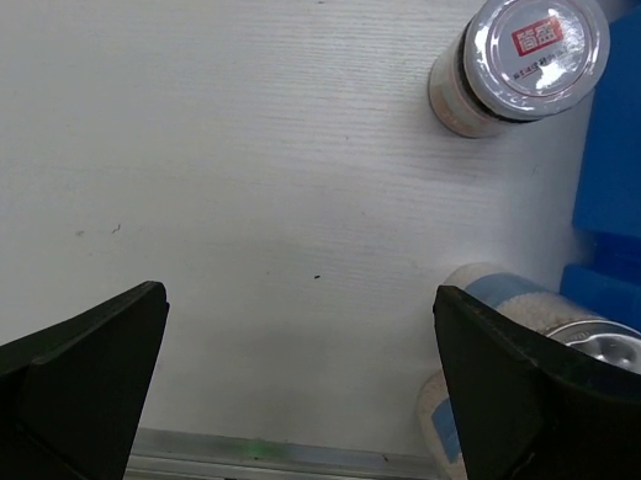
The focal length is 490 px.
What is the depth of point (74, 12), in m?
0.309
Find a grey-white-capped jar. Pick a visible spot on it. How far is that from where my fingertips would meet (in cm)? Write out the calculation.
Where the fingertips would meet: at (297, 295), depth: about 14.9 cm
Grey-white-capped jar: at (530, 54), depth: about 21.2 cm
Ahead = object depth - fingertip depth = 21.2 - 14.9 = 6.3 cm
Right of the fingertips: about 10.1 cm
Down from the fingertips: about -9.9 cm
Straight-line distance = sqrt(ahead^2 + right^2 + down^2) = sqrt(6.3^2 + 10.1^2 + (-9.9)^2) = 15.5 cm
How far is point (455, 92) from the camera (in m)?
0.248
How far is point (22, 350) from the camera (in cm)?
9.1
